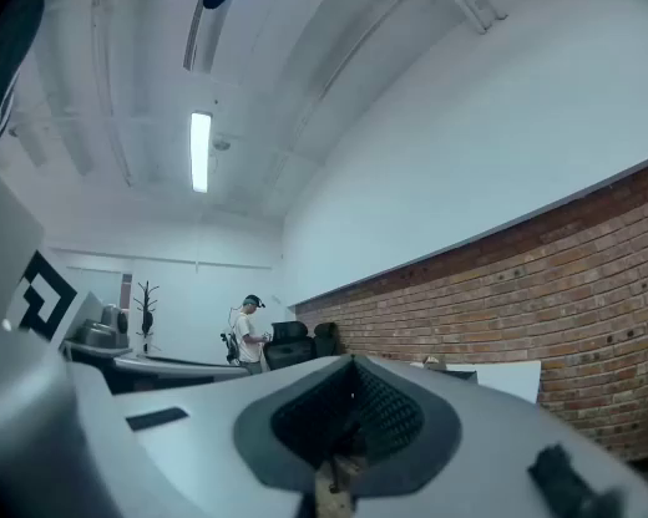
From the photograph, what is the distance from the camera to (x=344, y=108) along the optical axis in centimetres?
177.2

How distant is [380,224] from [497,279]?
90.7 centimetres

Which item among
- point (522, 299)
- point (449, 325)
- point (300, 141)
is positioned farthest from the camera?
point (300, 141)

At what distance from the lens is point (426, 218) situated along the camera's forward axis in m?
1.05

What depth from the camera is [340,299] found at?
209.1cm

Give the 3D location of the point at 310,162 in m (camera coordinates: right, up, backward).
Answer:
(-0.208, 1.344, -2.495)

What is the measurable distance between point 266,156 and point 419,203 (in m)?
2.21

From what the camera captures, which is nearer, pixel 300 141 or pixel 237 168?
pixel 300 141

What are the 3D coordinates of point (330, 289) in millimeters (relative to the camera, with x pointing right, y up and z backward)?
(70, -329, -2012)

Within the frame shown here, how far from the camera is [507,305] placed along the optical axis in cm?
68.2

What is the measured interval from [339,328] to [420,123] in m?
2.11

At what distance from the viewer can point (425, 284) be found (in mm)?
1164

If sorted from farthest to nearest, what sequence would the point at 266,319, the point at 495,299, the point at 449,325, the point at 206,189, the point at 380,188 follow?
the point at 266,319
the point at 206,189
the point at 380,188
the point at 449,325
the point at 495,299

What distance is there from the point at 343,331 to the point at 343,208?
133.8cm

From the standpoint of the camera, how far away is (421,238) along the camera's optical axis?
3.525 ft

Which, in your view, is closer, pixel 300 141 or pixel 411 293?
pixel 411 293

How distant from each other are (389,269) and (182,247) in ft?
11.17

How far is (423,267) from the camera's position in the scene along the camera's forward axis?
3.928 ft

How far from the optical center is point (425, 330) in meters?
1.11

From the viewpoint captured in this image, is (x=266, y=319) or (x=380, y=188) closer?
(x=380, y=188)

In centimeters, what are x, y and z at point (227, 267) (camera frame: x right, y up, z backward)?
(-172.2, -13.6, -324.9)

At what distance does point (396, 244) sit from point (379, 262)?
211 mm

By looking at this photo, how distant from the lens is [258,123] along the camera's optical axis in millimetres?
1970
